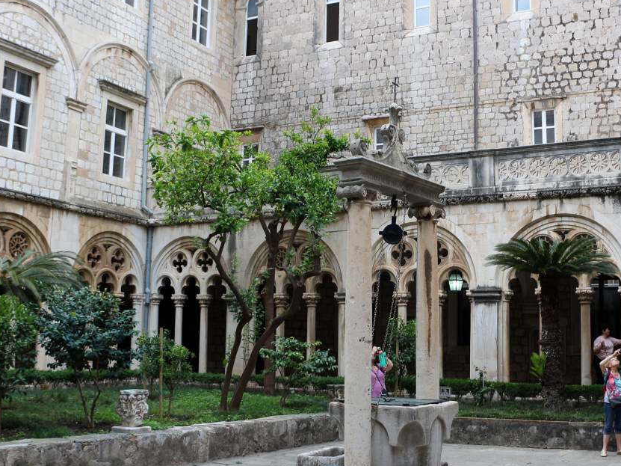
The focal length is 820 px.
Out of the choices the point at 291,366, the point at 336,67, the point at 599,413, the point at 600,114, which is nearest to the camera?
the point at 599,413

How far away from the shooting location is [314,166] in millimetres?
14450

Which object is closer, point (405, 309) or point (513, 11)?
point (405, 309)

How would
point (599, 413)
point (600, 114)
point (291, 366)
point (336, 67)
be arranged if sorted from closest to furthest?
point (599, 413)
point (291, 366)
point (600, 114)
point (336, 67)

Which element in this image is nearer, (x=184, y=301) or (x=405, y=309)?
(x=405, y=309)

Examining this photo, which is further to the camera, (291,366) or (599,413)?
(291,366)

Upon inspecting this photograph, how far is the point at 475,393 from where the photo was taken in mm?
13857

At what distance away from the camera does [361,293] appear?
7.09 metres

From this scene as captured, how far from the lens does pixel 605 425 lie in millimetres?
10524

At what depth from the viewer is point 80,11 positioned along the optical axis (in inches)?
731

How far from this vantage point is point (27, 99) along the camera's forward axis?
57.3ft

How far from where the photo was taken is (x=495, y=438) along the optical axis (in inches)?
463

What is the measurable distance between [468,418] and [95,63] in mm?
11964

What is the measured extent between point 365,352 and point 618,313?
13994 mm

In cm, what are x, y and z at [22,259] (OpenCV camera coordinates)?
(-380, 34, 1105)

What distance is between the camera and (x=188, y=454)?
9.95 meters

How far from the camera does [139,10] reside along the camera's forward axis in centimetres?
2023

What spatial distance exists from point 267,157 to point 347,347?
25.5ft

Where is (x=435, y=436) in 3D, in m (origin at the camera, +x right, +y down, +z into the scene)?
(1.10, 1.78, 7.21)

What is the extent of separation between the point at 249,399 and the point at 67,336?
5807 mm

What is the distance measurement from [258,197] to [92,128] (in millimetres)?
6664

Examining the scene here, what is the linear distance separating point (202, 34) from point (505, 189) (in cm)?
1115

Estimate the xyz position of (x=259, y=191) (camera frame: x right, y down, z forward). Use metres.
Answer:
(-0.84, -0.69, 13.69)
